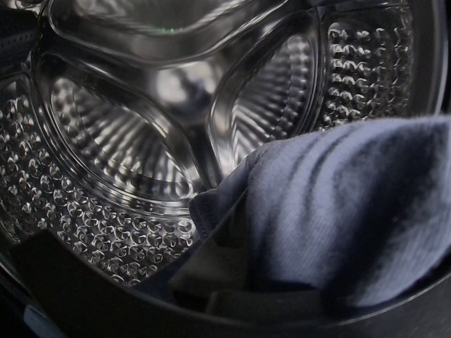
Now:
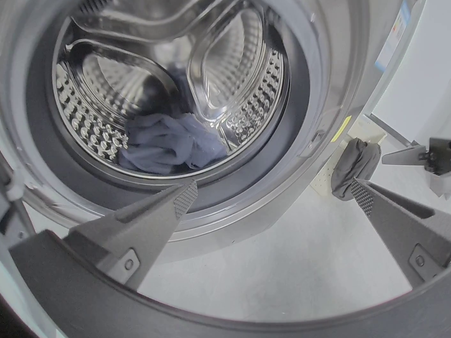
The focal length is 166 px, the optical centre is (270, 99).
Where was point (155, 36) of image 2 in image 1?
[162, 55]
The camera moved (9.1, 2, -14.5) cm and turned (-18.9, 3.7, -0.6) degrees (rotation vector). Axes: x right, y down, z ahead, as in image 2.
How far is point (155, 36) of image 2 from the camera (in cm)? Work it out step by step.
Same point in image 1: (162, 55)
Lens distortion: too large to triangulate
Depth by eye ~ 29.5 cm
